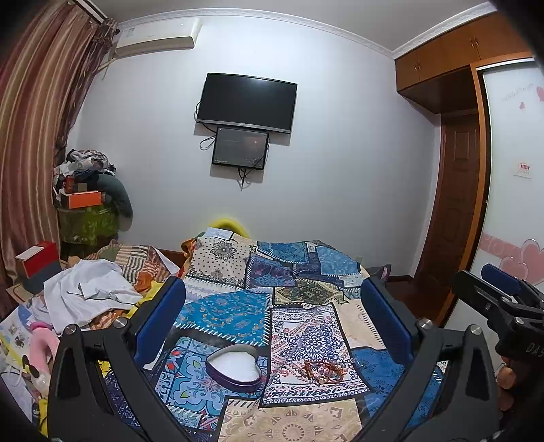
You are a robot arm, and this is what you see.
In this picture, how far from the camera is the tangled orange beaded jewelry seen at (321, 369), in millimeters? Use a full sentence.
Relative to the camera, the tangled orange beaded jewelry seen at (321, 369) sits at a depth of 294 mm.

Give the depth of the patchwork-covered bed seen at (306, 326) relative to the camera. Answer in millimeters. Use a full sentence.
The estimated depth of the patchwork-covered bed seen at (306, 326) from the camera is 441 mm.

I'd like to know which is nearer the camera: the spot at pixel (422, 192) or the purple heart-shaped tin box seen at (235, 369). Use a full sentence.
The nearer to the camera, of the spot at pixel (422, 192) and the purple heart-shaped tin box seen at (235, 369), is the purple heart-shaped tin box seen at (235, 369).

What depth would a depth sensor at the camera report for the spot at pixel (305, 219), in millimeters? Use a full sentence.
From the viewpoint of this photo, the spot at pixel (305, 219) is 1753 mm away.

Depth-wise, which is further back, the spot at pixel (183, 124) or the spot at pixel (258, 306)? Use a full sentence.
Depth comparison of the spot at pixel (183, 124) and the spot at pixel (258, 306): the farther is the spot at pixel (183, 124).

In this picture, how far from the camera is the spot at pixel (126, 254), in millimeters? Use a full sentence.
The camera is separated from the spot at pixel (126, 254) by 948 mm.

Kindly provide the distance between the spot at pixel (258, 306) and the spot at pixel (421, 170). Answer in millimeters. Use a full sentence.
The segment joining the spot at pixel (258, 306) and the spot at pixel (421, 170) has a length of 2212 mm.

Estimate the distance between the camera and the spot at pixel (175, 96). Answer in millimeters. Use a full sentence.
Measured from the camera, the spot at pixel (175, 96) is 1387 mm away.

